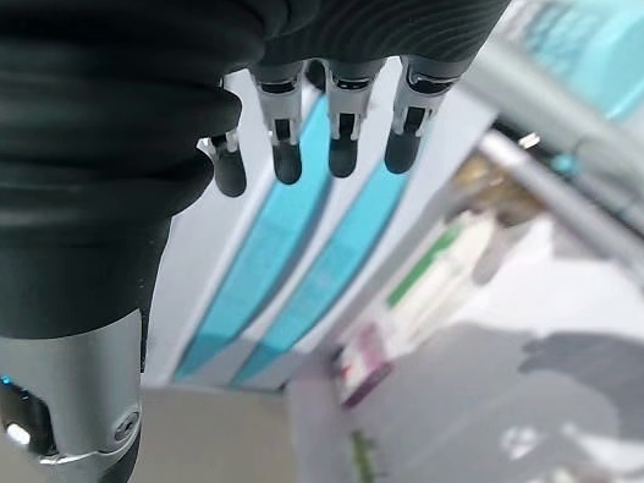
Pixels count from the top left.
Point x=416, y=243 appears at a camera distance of 15.7 in.
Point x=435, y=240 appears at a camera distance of 15.7 in.
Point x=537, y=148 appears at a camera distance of 13.5 in.
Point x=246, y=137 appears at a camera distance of 12.2 in.
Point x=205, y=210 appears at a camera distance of 14.0 in.
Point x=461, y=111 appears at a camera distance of 12.2 in.
